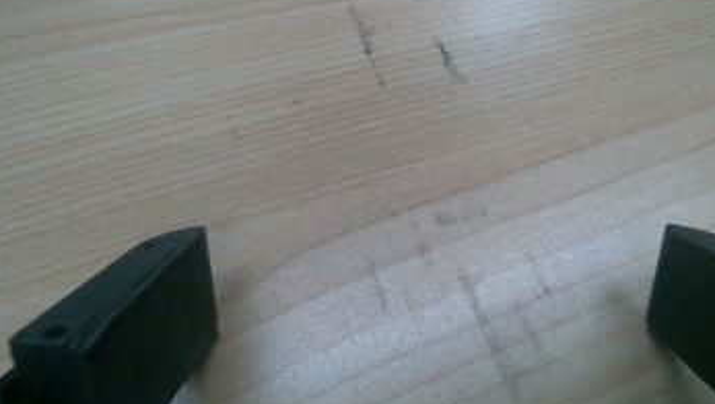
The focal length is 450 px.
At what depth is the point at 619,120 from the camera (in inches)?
4.61

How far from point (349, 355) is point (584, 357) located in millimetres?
49

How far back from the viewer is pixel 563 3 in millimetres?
139

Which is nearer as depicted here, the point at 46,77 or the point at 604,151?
the point at 604,151

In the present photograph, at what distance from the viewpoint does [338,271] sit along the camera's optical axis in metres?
0.102

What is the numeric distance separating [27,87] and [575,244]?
155mm

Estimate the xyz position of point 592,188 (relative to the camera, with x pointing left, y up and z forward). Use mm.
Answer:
(-59, 3, 108)

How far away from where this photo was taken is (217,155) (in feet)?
0.392

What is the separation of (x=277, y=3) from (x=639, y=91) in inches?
4.41

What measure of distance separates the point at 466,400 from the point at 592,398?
26mm

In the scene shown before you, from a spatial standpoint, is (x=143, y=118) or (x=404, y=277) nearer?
(x=404, y=277)

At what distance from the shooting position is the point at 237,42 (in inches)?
5.44

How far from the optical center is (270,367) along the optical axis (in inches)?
3.68

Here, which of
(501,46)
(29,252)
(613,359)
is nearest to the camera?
(613,359)

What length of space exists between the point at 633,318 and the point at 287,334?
0.076 m

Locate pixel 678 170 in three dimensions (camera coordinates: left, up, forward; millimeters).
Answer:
(-82, 8, 109)

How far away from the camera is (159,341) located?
0.224 feet

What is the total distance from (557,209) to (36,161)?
13.4 cm

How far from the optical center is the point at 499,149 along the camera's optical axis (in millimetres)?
115

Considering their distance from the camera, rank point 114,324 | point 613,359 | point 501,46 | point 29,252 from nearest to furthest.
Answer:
point 114,324 → point 613,359 → point 29,252 → point 501,46

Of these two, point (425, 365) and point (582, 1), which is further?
point (582, 1)

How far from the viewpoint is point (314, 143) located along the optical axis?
0.392 ft

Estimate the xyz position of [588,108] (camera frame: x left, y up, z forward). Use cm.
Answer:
(-6.4, 2.6, 12.0)
